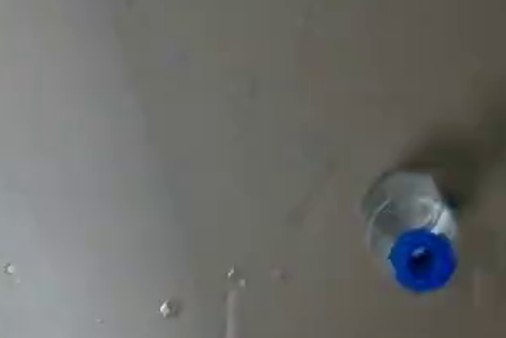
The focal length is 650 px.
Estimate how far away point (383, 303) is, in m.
0.476
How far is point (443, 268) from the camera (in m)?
0.356
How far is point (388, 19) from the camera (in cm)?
42.5
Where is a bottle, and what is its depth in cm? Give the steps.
Pixel: (409, 215)
Endpoints: (366, 239), (456, 223)
Size in pixels = sqrt((456 - 366)^2 + (239 - 223)^2) = 91 px
Actual size: about 5.7 cm
Depth = focal length * actual size / size in pixels = 650 * 5.7 / 91 = 40.7 cm
